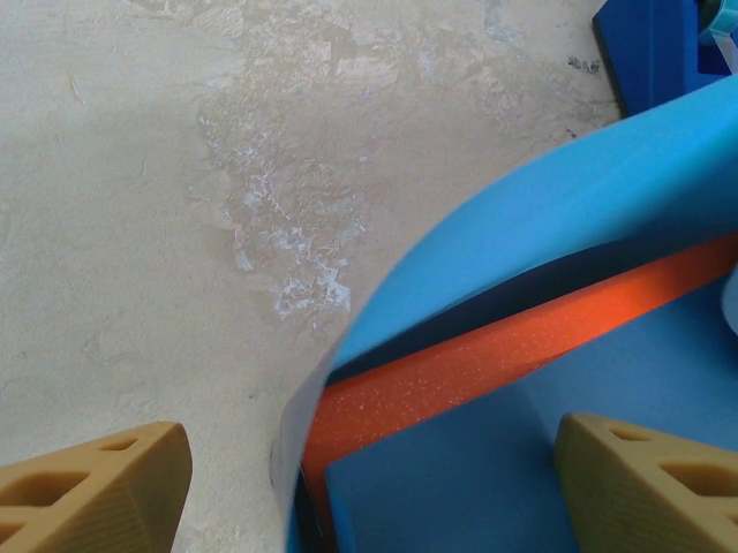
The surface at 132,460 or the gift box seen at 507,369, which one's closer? surface at 132,460
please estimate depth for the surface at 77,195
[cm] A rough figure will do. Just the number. 24
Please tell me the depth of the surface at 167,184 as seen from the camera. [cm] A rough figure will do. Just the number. 25
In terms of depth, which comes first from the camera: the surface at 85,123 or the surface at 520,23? surface at 85,123
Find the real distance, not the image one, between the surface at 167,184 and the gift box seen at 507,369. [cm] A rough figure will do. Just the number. 22
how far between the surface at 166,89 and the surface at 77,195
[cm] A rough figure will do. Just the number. 8
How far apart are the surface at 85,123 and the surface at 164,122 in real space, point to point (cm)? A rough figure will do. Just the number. 4
